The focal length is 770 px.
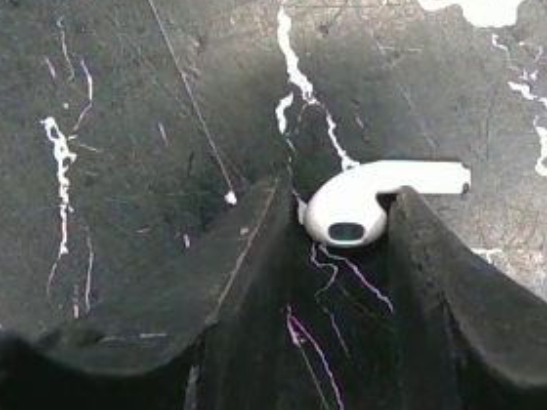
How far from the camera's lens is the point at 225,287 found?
9.3 cm

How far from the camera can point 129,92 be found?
0.152m

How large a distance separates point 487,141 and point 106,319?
9.0 centimetres

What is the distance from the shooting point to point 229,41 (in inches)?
5.85

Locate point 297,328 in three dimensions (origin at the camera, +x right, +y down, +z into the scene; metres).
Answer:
(0.005, 0.024, 0.158)

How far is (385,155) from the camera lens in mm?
150

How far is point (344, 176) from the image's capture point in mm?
151

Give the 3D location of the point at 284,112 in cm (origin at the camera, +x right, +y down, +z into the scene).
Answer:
(0.2, -1.8, 15.0)

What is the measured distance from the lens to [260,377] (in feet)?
0.331

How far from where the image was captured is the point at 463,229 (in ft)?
0.497

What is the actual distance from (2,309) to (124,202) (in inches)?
1.29

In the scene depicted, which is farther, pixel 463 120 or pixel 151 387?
pixel 463 120

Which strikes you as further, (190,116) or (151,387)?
(190,116)

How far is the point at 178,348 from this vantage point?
72mm

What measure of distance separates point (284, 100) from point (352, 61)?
15 mm

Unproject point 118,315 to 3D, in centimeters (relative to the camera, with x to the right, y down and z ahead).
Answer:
(-1.6, 1.2, 8.6)

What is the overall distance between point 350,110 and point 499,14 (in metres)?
0.035

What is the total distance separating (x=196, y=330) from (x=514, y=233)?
0.090m

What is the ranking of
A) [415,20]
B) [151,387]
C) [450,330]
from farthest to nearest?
1. [415,20]
2. [450,330]
3. [151,387]

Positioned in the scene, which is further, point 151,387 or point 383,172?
point 383,172

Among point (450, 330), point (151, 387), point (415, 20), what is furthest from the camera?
point (415, 20)

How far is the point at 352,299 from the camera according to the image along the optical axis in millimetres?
156
